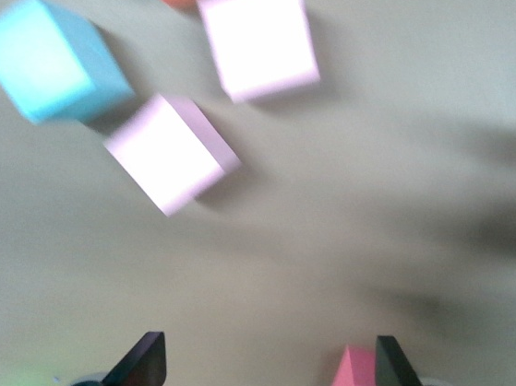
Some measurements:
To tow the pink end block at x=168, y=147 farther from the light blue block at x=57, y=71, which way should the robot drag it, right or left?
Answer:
Right.
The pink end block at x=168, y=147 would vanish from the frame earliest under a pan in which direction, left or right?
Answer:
Right.
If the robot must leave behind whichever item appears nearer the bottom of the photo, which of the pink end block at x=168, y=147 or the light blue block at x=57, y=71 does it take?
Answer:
The light blue block.
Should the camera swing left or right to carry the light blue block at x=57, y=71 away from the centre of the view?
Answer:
Right.
